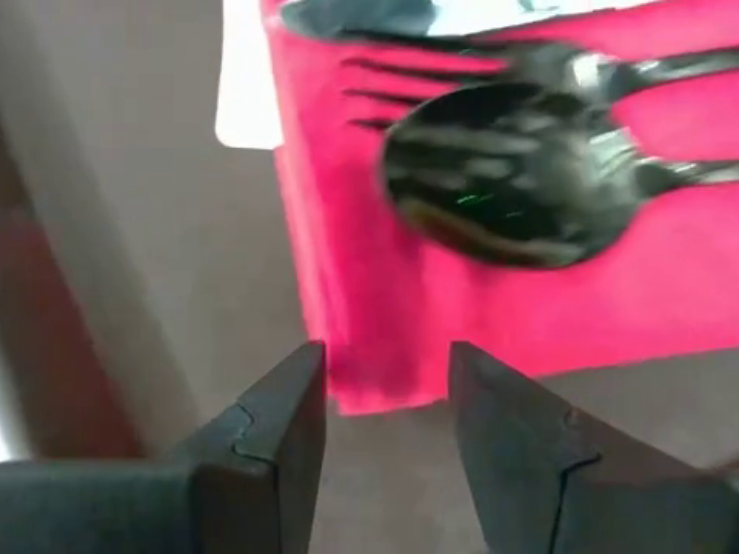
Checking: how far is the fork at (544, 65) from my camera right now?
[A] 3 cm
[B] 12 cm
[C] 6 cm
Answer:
[B]
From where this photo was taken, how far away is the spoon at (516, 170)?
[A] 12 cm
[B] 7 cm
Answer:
[A]
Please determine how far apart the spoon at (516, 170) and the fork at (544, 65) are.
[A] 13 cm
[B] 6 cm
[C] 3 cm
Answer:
[C]
